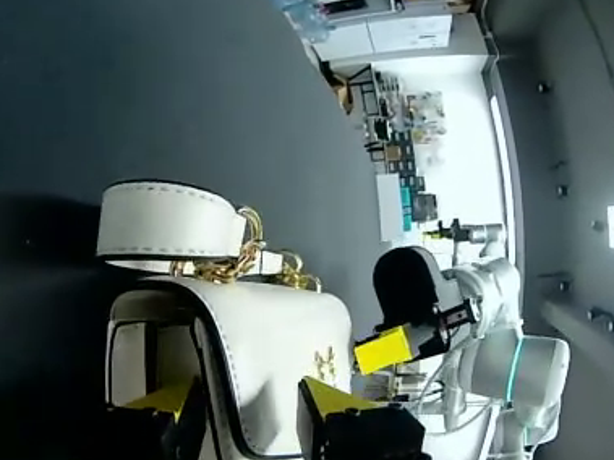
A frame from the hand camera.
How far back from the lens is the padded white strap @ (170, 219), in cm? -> Estimated at 8.0cm.
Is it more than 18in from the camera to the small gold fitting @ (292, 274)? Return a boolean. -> False
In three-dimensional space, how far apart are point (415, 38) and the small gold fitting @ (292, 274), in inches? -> Roughly 191.9in.
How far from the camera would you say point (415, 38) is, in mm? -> About 4026mm from the camera.
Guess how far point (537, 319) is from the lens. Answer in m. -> Point (537, 319) sits about 4.359m away.
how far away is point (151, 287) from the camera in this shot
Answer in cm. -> About 9.9cm from the camera.
